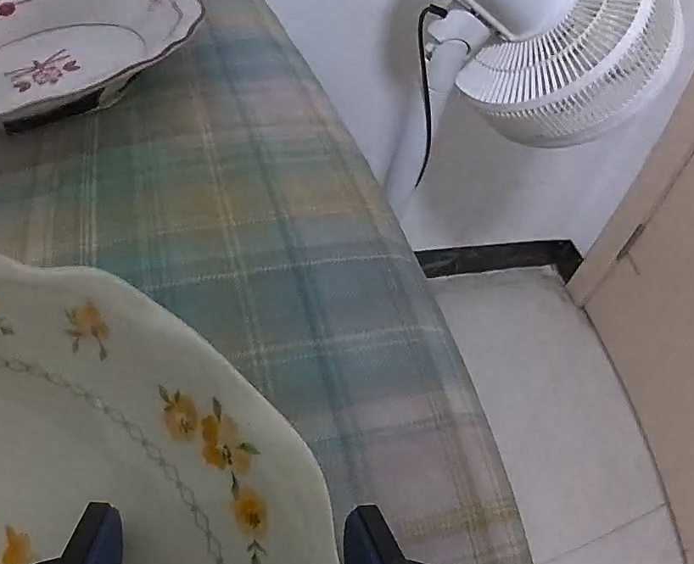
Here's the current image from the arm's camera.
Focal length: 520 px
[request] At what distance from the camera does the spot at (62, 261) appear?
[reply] roughly 6.4 inches
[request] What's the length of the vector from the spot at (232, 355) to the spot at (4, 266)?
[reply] roughly 2.8 inches
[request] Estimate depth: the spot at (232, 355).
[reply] roughly 5.9 inches
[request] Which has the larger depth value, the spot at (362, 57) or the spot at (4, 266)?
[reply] the spot at (362, 57)
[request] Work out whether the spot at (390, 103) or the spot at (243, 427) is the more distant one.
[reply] the spot at (390, 103)
